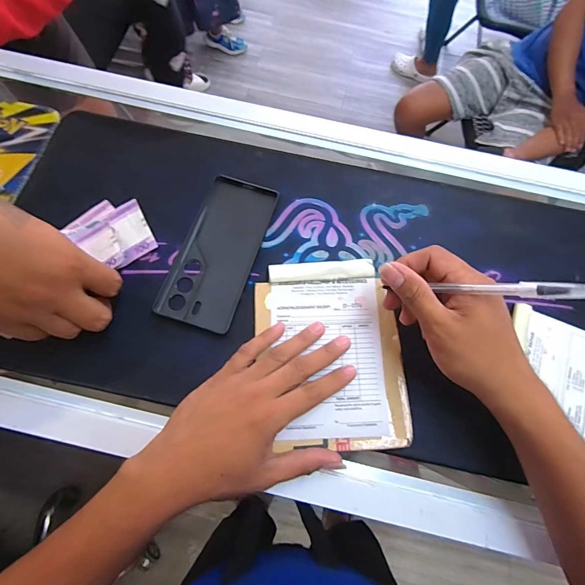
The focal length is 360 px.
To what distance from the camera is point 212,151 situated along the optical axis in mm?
412

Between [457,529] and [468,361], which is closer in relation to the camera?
[468,361]

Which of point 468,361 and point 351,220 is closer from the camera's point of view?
point 468,361

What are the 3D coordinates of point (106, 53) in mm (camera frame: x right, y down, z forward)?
(-656, -848, 1251)

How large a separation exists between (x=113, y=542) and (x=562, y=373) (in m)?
0.404

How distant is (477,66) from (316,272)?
117.8 centimetres

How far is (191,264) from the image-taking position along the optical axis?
1.227 ft

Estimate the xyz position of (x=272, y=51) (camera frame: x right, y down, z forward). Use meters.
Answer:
(-0.102, -1.262, 1.806)

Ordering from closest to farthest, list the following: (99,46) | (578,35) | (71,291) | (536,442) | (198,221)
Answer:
(536,442)
(71,291)
(198,221)
(578,35)
(99,46)

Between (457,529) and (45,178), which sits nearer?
(457,529)

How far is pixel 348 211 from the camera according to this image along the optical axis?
1.298 ft

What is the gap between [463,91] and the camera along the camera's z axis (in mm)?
1089

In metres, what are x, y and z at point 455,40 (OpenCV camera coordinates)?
(0.811, -1.258, 1.683)

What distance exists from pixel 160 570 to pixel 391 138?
1.345m

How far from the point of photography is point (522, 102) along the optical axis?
107.8 cm

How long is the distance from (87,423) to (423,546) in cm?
128.2

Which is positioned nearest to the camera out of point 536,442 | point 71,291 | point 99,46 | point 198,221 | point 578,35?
point 536,442

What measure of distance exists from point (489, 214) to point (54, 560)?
485 mm

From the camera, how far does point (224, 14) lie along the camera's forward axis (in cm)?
154.4

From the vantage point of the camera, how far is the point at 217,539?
688 millimetres

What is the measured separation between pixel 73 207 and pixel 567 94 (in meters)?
1.229

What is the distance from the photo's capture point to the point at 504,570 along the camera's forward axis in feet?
3.850

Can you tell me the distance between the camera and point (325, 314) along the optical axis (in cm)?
35.7
